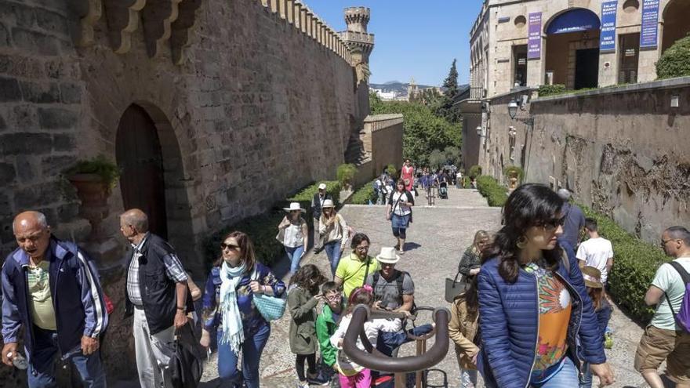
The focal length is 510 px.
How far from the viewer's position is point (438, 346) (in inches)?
70.3

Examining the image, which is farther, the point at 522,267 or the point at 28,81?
the point at 28,81

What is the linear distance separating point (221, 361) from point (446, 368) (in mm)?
2273

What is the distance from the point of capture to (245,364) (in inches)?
158

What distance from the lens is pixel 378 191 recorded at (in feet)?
60.3

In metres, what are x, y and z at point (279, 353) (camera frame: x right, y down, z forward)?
(-0.70, 1.72, 5.46)

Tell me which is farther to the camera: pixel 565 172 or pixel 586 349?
pixel 565 172

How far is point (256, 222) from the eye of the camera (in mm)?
9422

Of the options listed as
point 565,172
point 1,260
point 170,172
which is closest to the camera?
point 1,260

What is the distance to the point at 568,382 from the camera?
96.3 inches

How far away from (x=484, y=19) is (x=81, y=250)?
3022 cm

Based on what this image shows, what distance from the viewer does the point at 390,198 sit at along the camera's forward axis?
9281 millimetres

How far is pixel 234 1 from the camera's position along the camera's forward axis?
959 cm

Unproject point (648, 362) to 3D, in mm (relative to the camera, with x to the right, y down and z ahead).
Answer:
(2414, 1340, 4035)

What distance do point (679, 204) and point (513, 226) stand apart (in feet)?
18.9

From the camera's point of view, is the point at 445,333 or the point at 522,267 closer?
the point at 445,333

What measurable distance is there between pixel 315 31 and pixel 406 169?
568cm

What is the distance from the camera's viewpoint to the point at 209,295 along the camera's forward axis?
3.94m

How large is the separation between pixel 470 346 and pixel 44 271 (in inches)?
112

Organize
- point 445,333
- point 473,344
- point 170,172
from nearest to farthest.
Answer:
1. point 445,333
2. point 473,344
3. point 170,172

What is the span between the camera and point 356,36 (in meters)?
45.7

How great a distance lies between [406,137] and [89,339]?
48.2 metres

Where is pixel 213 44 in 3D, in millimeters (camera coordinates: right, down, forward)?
(-2207, -2516, 8531)
